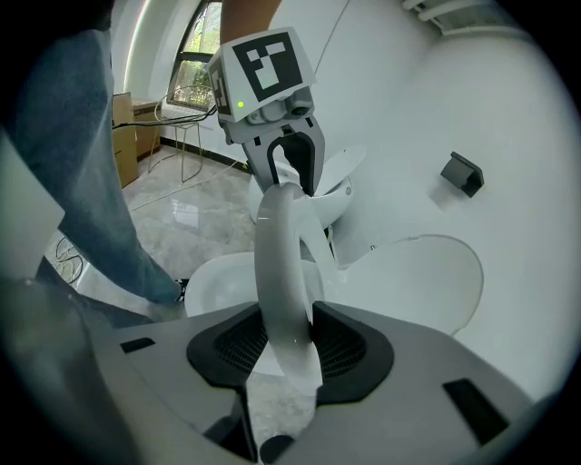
1. Depth reading at the seat at x=276, y=262?
3.9 in
2. What's nearer the camera in this picture, point x=412, y=165 or point x=294, y=324?
Point x=294, y=324
3. Guess how far point x=398, y=183 is from the lens.
28.0 in
4. Range to point x=211, y=202?
38.8 in
5. What distance separates point x=284, y=291 from the camera?
3.7 in
6. From where this photo was taken, how far away is point x=277, y=331?
3.6 in
